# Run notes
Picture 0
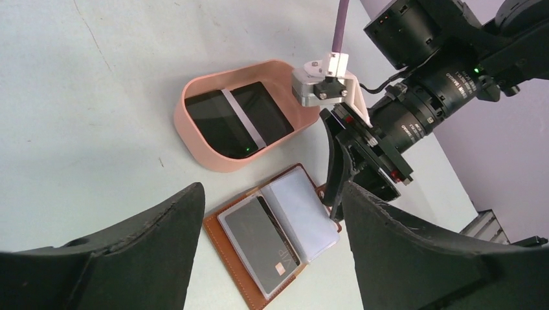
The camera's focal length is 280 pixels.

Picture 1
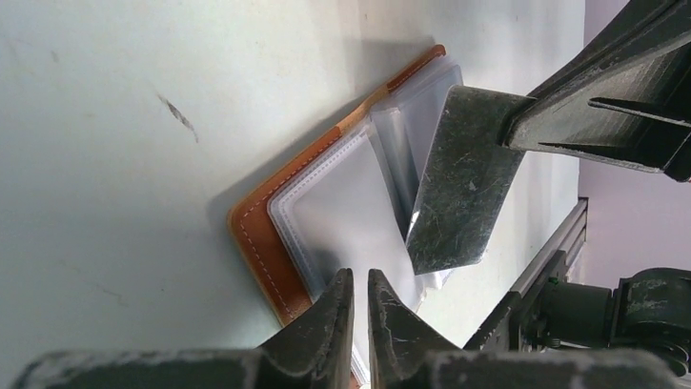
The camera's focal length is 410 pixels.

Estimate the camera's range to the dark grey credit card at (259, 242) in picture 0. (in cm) Close to 28.2cm.
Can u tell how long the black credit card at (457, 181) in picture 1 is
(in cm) Maybe 8.3cm.
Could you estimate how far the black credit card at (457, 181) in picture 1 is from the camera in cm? Looks like 17.7cm.
